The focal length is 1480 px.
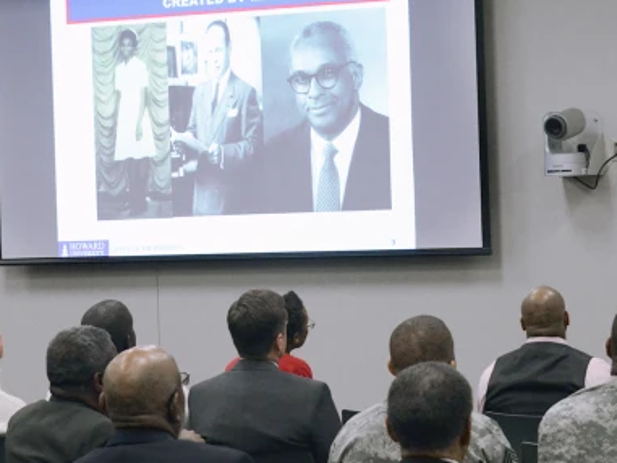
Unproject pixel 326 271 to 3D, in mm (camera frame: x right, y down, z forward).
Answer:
(100, 222, 8270)

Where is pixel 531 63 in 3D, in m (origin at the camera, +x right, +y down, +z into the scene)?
(1.18, -0.88, 7.82)

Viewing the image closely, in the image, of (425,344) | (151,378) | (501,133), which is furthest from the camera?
(501,133)

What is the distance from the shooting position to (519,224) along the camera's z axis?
7865 mm

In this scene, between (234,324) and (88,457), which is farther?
(234,324)

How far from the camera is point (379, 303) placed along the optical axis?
26.8ft

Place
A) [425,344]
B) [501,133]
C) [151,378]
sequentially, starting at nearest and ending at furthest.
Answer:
[151,378] < [425,344] < [501,133]

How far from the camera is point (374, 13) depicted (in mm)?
7997

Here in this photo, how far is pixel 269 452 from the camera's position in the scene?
453 centimetres

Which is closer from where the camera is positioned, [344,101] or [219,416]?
[219,416]

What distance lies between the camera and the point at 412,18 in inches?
311

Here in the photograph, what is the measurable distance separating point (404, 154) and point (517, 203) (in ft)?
2.16

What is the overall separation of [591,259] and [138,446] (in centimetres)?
493

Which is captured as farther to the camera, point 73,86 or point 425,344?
point 73,86

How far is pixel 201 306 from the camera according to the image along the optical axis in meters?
8.60

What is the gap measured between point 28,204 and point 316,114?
1.92 meters

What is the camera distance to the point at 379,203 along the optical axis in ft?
26.3

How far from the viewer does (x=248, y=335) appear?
4.68 m

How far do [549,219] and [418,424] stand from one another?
5094mm

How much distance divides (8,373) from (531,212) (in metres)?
3.41

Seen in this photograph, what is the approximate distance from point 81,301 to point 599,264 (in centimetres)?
313

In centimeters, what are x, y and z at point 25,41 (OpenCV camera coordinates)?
(-168, -112, 882)

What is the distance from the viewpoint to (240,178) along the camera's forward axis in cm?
836
